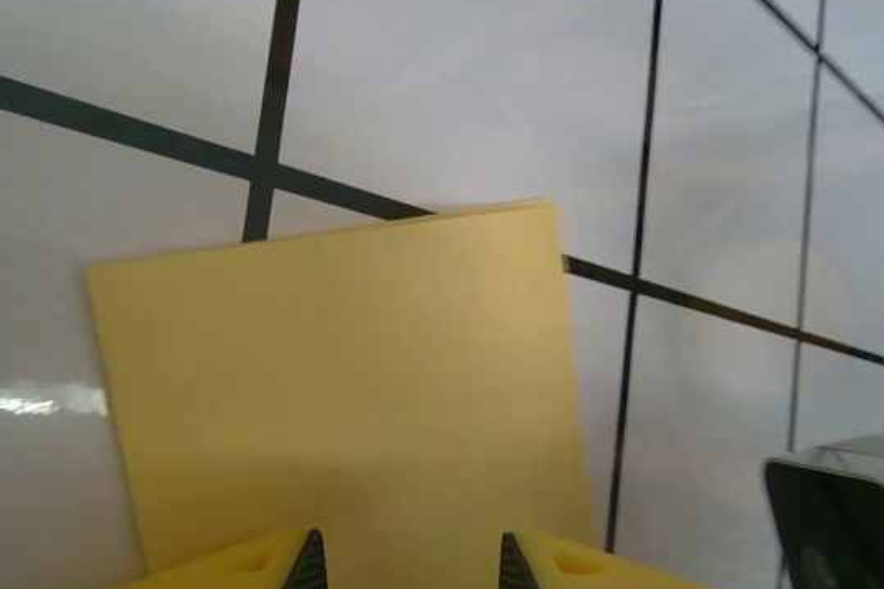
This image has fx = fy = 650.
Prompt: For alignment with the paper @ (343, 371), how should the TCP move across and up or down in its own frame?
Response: Left: 1.2 centimeters, then up: 1.7 centimeters.

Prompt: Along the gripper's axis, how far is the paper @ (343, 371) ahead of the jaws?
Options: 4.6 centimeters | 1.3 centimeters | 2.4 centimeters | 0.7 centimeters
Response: 2.4 centimeters

